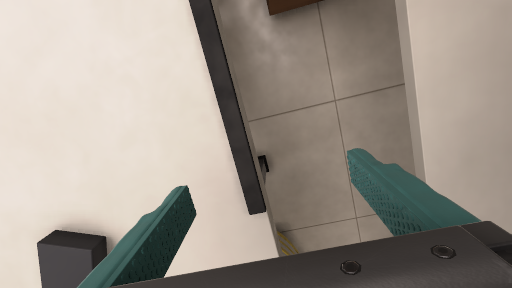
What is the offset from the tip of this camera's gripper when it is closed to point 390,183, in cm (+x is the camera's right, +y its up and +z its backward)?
(5.2, 1.0, 6.5)

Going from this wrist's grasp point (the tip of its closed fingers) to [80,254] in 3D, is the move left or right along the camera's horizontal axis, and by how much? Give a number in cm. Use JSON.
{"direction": "left", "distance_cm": 20.6}

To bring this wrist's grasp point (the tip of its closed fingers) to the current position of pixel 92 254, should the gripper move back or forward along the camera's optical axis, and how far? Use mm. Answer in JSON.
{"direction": "forward", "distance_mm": 114}

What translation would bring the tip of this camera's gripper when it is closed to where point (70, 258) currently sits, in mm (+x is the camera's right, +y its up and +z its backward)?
(-219, -102, -116)

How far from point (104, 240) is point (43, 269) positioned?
71 mm

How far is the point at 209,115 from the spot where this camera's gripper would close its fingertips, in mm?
125

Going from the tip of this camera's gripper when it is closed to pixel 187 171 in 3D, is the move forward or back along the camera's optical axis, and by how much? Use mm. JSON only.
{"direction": "forward", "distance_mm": 112}

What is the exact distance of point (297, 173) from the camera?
42.05 inches

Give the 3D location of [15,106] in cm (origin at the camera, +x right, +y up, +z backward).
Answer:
(-26.2, 4.1, -28.9)

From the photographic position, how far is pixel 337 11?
91.5 cm

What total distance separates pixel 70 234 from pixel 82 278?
0.053 meters

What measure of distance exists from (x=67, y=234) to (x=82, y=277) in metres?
0.054

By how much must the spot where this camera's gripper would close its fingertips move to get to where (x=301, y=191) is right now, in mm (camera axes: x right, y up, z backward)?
(178, -167, -903)

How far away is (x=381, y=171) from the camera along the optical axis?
0.428ft

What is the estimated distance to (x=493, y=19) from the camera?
0.378m

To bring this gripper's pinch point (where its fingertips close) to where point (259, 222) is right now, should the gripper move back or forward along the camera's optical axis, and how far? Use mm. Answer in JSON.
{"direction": "forward", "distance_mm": 123}

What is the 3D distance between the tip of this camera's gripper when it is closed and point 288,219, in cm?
99.0

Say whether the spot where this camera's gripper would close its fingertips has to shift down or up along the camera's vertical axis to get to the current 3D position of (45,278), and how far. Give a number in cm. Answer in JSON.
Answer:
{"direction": "down", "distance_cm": 12.9}

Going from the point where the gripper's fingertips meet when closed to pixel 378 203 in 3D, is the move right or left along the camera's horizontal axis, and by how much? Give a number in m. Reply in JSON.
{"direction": "right", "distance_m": 0.052}

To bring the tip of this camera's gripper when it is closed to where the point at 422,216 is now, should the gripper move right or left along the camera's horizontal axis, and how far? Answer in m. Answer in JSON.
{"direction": "right", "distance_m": 0.049}
